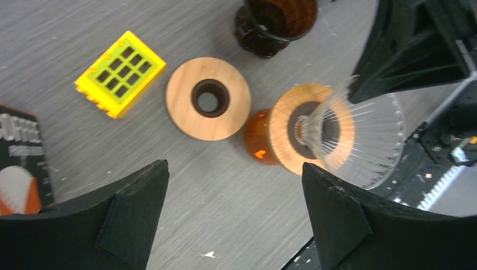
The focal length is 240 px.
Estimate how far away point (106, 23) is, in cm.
34.3
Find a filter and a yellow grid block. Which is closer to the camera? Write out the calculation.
Filter: pixel (353, 138), depth: about 23.2 cm
Yellow grid block: pixel (113, 82), depth: about 31.4 cm
Depths: 23.2 < 31.4
Closer: filter
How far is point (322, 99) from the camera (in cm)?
26.0
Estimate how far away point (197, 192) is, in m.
0.364
